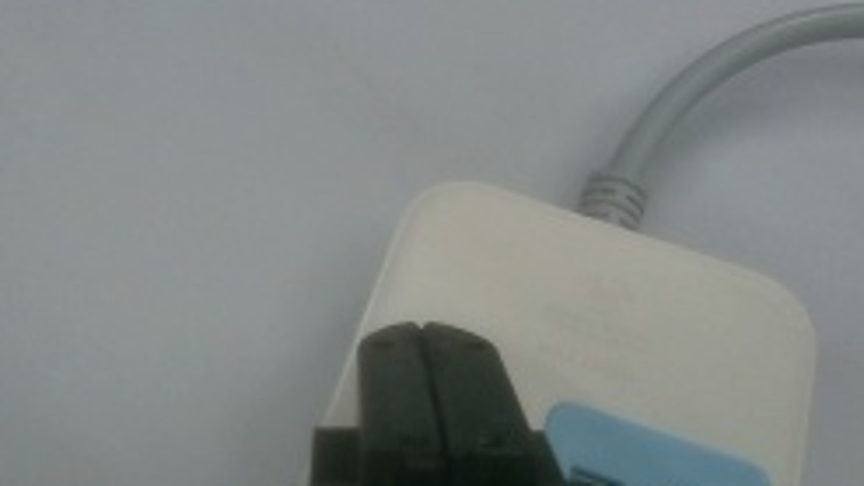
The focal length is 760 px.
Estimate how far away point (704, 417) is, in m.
0.116
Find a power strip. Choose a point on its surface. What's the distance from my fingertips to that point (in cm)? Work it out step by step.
Where the fingertips would meet: pixel (412, 383), depth ≈ 11.2 cm
Power strip: pixel (655, 340), depth ≈ 12.0 cm
Ahead = object depth - fingertip depth = 12.0 - 11.2 = 0.8 cm
Right of the fingertips ≈ 3.9 cm
Down from the fingertips ≈ -0.6 cm
Distance = √(ahead² + right² + down²) = √(0.8² + 3.9² + (-0.6)²) = 4.0 cm
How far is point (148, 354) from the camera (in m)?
0.146
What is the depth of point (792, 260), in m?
0.161
